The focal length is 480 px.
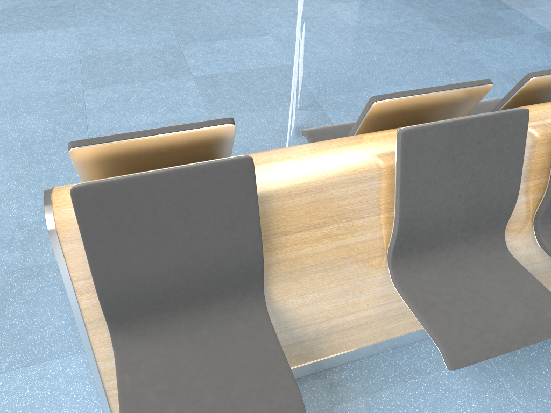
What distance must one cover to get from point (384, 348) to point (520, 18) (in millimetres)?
3851

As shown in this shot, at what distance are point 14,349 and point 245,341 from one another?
3.26ft

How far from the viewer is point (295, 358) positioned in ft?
5.83

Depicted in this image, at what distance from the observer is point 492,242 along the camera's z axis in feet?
5.93

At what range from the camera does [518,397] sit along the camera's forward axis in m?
1.80

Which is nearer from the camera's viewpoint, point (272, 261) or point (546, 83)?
point (272, 261)

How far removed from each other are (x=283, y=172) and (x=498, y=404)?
1206mm

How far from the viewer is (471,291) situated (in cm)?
166

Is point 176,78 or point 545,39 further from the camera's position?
point 545,39

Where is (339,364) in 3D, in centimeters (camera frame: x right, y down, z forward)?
(25, 62, 186)

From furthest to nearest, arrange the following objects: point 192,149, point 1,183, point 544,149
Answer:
point 1,183, point 544,149, point 192,149

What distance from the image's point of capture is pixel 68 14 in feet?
13.2

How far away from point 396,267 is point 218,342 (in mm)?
680

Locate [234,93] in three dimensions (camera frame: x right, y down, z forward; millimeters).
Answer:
(-276, -771, 3246)

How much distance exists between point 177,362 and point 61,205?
22.3 inches

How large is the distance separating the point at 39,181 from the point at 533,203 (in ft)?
7.75

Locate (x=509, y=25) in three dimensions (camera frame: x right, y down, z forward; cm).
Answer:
(209, -163, 428)

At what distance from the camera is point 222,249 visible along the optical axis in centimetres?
141

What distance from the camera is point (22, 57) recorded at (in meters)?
3.46

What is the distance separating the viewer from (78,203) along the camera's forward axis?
1.23 m

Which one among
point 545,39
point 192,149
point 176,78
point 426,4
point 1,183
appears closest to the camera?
point 192,149

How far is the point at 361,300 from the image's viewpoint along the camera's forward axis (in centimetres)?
177

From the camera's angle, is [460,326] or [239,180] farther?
[460,326]
